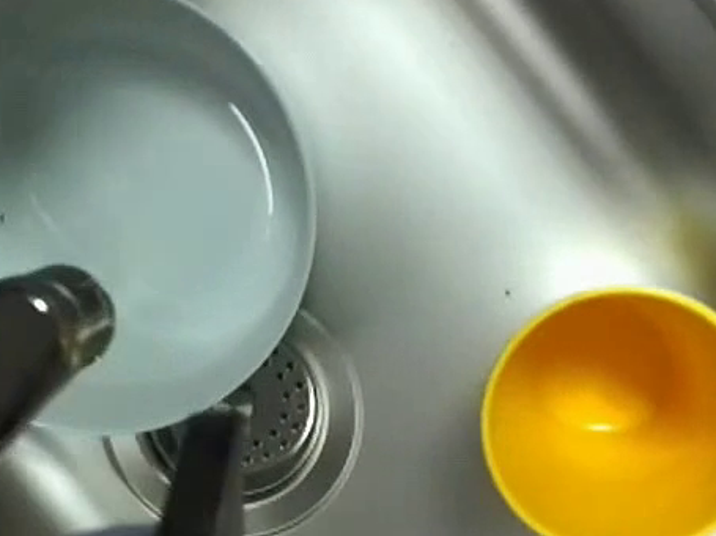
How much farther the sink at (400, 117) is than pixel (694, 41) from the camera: 9.4 centimeters.
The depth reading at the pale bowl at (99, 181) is 49.9 centimeters.
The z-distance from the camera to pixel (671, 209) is 46.8 centimeters.
